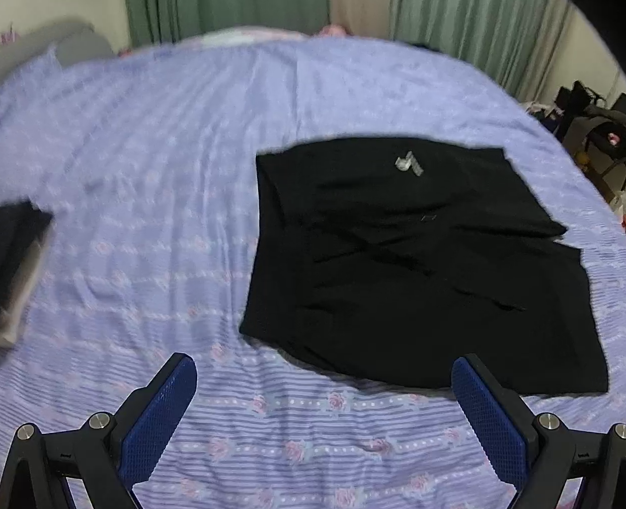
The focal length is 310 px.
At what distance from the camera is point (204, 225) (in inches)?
16.81

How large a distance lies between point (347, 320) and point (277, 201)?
206 mm

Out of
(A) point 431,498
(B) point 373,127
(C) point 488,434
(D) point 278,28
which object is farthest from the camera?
(D) point 278,28

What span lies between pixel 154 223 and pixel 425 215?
1.347 ft

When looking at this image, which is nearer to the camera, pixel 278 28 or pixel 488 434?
pixel 488 434

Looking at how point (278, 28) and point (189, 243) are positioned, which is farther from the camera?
point (278, 28)

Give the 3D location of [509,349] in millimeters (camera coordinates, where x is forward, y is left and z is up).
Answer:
(313, -242, -115)

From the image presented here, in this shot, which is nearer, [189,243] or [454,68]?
[189,243]

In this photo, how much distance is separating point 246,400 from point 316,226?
0.758 feet

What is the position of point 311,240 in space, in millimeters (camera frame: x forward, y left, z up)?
(390, 2, 17)

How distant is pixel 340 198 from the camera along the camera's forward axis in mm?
443

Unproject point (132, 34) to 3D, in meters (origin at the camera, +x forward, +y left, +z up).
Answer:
(1.610, 1.398, 1.693)

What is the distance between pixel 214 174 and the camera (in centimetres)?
49.4

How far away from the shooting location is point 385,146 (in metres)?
0.55

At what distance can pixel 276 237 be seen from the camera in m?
0.39

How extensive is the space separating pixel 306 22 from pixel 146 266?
2144mm

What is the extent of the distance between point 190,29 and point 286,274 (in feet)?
7.50

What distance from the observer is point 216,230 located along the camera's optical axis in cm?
42.2

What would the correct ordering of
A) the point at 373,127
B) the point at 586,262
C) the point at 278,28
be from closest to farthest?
the point at 586,262 < the point at 373,127 < the point at 278,28

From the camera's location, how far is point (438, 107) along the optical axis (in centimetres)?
73.1

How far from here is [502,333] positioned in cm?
32.6

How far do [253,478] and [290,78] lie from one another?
0.91 meters

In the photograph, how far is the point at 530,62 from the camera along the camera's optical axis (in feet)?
5.78
